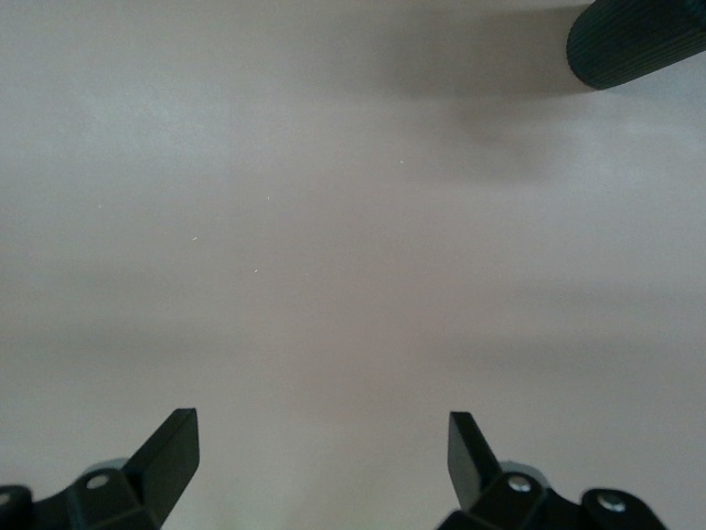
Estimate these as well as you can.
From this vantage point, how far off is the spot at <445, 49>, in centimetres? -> 49.9 cm
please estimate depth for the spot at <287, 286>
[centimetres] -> 56.4 cm
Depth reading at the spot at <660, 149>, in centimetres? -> 51.1 cm
